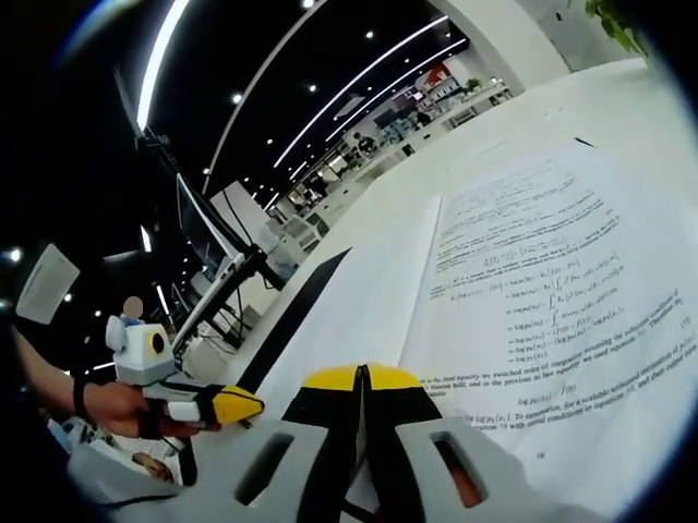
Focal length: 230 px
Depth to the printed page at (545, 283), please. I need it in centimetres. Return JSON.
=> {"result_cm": 8.5}
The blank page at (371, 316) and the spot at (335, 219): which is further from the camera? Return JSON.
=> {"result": "spot at (335, 219)"}
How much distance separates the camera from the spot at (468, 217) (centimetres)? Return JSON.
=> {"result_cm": 18.6}
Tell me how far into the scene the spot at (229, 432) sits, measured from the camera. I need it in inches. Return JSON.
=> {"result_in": 7.5}
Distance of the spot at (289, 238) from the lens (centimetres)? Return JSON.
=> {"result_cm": 338.6}
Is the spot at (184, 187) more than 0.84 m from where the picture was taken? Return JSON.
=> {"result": false}
